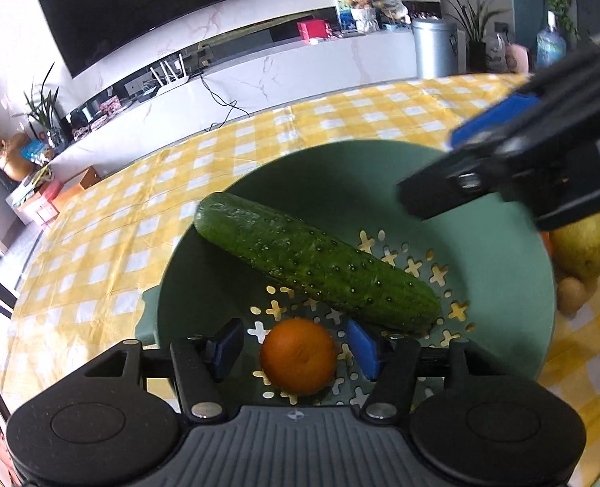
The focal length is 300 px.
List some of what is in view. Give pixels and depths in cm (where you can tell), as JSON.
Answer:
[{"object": "green cucumber", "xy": [314, 262], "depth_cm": 15.6}, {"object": "yellow fruit", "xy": [584, 247]}, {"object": "green strainer bowl", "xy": [333, 175], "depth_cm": 20.7}, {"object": "orange", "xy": [299, 357], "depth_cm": 14.8}]

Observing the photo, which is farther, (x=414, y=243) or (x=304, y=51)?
(x=304, y=51)

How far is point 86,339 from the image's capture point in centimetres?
22.9

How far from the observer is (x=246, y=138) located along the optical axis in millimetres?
416

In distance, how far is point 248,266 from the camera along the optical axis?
0.678ft

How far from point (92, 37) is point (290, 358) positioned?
6.461 ft

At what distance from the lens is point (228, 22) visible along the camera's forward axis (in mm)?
1338

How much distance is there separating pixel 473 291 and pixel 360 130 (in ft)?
0.874

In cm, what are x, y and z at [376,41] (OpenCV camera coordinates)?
(43.0, -113.3, 133.8)

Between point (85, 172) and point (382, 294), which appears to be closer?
point (382, 294)

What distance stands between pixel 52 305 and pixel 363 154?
394 mm

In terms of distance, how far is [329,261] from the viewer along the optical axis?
15.6 centimetres

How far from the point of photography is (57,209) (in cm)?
142.6

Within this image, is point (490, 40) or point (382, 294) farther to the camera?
point (490, 40)

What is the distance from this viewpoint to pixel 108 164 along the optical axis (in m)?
1.534

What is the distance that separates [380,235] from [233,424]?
194 millimetres

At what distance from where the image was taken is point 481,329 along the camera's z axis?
147mm

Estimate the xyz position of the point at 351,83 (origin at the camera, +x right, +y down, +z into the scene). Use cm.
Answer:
(29.6, -91.7, 150.6)
